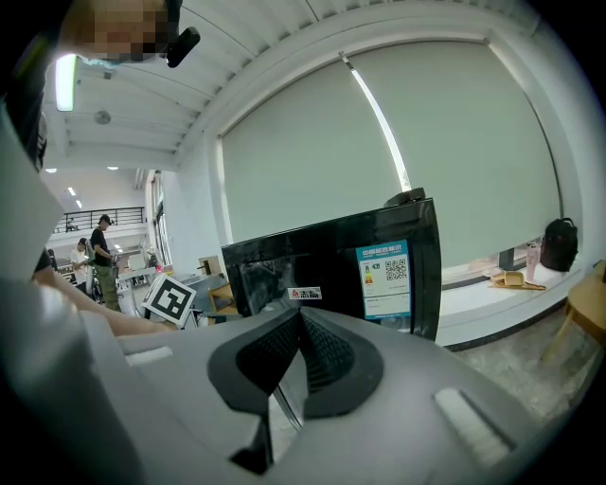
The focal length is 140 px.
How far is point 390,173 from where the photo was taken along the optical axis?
827 mm

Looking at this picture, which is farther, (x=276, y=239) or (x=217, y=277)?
(x=217, y=277)

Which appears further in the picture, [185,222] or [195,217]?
[185,222]

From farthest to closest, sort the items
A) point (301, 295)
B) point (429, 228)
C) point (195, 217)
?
point (195, 217) > point (301, 295) > point (429, 228)

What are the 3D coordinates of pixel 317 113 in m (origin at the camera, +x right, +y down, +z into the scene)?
(0.144, -1.058, 0.965)

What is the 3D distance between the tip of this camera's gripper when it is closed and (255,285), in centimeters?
19.5

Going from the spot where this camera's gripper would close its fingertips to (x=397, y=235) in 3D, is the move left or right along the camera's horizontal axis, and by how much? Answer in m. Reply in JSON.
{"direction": "right", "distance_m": 0.130}

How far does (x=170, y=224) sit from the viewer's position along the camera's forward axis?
2.248 metres

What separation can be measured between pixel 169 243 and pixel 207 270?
6.742 ft

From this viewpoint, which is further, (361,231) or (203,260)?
(203,260)

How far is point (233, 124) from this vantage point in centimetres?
138.1

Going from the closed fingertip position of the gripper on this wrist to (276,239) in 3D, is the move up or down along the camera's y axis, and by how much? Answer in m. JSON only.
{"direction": "up", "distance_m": 0.054}

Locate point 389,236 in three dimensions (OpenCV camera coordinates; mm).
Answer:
(115, -4, 167)

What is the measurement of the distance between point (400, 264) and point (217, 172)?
193.9 centimetres

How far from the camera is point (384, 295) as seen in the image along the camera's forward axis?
0.176 meters

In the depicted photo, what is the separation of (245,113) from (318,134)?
3.341 feet

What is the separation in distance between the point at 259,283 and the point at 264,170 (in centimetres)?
127.6

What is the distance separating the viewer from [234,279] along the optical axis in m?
0.303

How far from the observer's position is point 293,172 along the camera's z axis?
3.764 feet

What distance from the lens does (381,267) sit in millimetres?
176

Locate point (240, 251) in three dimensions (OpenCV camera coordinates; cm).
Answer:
(-12.5, 2.4, 28.4)

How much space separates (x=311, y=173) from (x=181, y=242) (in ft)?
7.856

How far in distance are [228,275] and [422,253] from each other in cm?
36.6

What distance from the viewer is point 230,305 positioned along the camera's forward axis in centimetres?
133.8

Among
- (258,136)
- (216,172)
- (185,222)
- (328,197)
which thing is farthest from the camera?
(185,222)

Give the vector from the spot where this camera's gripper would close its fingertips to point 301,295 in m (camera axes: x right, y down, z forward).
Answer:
(0.009, 0.041, 0.128)

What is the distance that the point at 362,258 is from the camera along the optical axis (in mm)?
186
